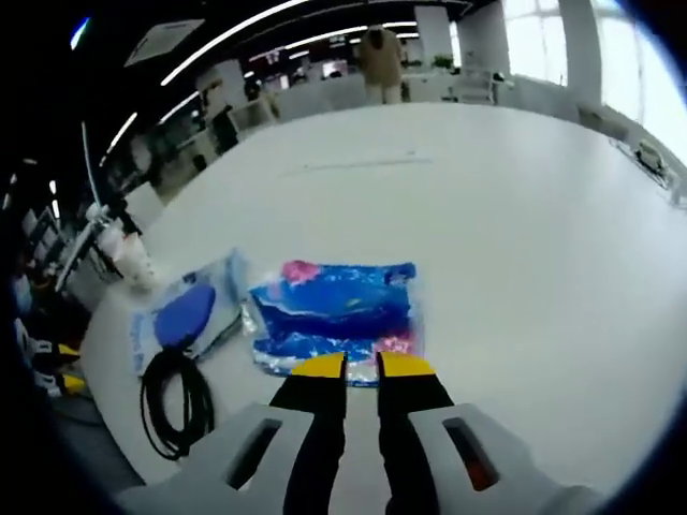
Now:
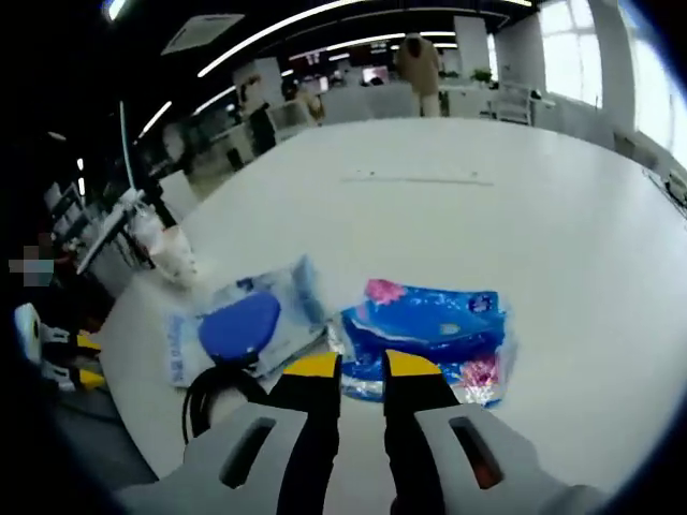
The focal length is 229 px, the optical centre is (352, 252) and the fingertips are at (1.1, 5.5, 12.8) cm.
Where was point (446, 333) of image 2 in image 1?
[347, 306]
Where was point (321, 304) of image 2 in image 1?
[240, 287]
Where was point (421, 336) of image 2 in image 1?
[322, 310]
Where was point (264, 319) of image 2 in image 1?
[201, 306]
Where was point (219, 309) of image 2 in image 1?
[169, 303]
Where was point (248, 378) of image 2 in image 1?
[188, 360]
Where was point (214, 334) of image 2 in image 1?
[164, 325]
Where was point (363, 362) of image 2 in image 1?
[277, 339]
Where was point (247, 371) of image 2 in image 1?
[186, 354]
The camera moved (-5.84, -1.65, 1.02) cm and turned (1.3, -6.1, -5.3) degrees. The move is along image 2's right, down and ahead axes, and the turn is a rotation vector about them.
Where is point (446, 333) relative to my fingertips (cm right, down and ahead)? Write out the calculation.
Same point in image 1: (347, 306)
Lens distortion: too large to triangulate
Estimated depth ≈ 15.3 cm
Right of the camera ≈ 7.0 cm
Down from the camera ≈ 6.1 cm
From the fingertips = (right, down, depth) − fingertips = (7.0, 6.1, 15.3) − (1.1, 5.5, 12.8) = (5.9, 0.6, 2.5) cm
Between the fingers? no
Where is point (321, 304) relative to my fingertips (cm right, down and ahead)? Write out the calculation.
Same point in image 1: (240, 287)
Lens distortion: too large to triangulate
Estimated depth ≈ 18.3 cm
Right of the camera ≈ -2.6 cm
Down from the camera ≈ 4.3 cm
From the fingertips = (right, down, depth) − fingertips = (-2.6, 4.3, 18.3) − (1.1, 5.5, 12.8) = (-3.7, -1.2, 5.5) cm
Between the fingers? no
